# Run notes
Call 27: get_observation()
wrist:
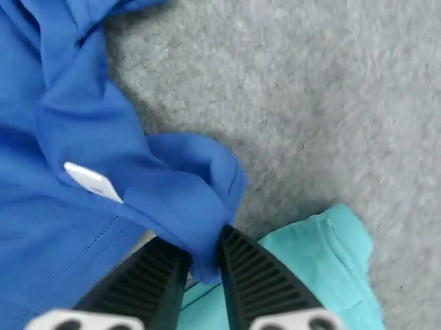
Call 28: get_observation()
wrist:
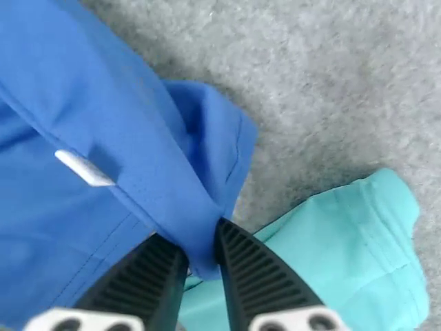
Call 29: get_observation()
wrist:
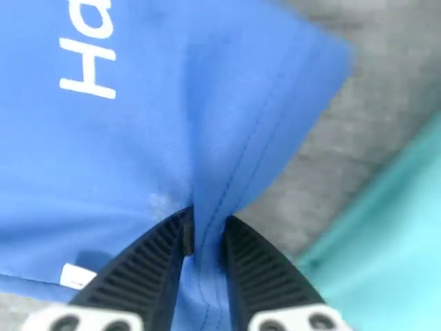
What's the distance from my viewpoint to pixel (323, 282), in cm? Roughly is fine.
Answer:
14 cm
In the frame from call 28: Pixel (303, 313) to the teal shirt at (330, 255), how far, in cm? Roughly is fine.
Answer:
15 cm
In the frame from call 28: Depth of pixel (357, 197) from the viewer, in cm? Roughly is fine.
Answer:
20 cm
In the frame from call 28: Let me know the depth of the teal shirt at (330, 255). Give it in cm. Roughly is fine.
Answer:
21 cm
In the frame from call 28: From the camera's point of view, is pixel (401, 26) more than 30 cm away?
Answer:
no
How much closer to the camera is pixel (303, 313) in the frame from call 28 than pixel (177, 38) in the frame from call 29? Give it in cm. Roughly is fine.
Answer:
4 cm
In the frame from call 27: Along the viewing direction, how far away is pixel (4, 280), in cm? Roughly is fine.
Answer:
16 cm
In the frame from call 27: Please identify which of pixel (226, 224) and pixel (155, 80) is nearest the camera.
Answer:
pixel (226, 224)
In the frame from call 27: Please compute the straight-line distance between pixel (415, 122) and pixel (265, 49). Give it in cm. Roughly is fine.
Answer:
14 cm
